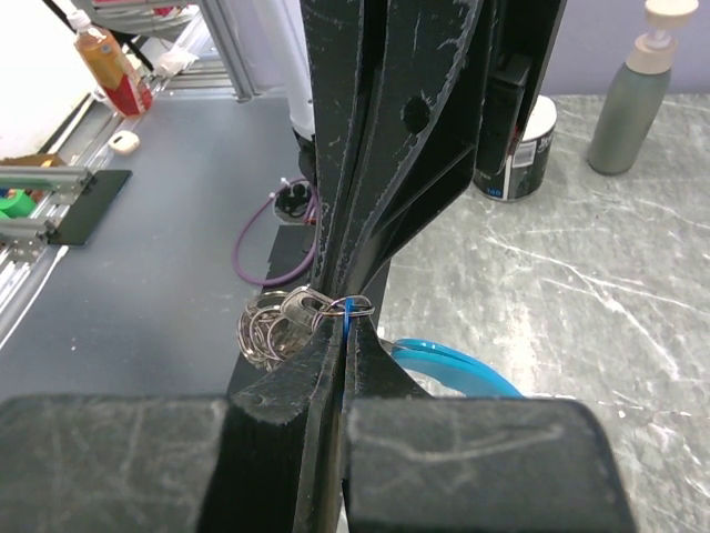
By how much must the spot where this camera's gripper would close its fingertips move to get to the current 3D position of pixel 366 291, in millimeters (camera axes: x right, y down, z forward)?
(10, 15, 399)

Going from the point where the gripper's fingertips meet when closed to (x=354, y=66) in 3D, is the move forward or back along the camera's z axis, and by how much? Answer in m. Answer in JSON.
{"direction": "back", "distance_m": 0.034}

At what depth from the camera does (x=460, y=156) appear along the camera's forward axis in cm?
14.9

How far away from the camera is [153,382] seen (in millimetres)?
513

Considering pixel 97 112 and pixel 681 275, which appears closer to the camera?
pixel 681 275

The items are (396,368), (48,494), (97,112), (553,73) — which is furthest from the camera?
(97,112)

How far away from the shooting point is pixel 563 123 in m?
0.668

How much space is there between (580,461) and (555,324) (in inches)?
19.55

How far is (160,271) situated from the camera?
612mm

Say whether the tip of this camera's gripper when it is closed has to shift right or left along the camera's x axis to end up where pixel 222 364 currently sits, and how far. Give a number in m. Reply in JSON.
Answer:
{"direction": "left", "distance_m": 0.161}

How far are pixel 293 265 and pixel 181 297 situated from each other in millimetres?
156

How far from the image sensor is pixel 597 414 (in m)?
0.424

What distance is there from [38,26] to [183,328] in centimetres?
234.9

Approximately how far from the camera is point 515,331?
0.486 metres

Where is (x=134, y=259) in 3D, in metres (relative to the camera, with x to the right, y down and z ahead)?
(-0.333, -0.007, 0.633)

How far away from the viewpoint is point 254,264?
0.593m

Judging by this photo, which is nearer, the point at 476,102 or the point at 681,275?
the point at 476,102

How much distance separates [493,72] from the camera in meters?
0.125

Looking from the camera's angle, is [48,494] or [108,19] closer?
[48,494]

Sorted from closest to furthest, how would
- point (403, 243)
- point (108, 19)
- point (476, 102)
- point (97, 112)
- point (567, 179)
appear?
point (476, 102)
point (403, 243)
point (567, 179)
point (108, 19)
point (97, 112)

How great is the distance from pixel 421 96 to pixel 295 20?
14.45 inches

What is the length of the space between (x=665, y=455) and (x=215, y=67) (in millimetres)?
984

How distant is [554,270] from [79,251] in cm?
67.8

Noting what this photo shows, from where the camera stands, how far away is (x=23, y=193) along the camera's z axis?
74.9 cm

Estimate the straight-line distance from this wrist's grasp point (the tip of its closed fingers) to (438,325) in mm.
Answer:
371

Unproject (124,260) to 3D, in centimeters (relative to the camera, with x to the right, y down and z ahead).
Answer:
(-35.0, -0.6, 63.6)

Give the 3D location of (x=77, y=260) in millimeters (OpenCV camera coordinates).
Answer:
(-431, -6, 651)
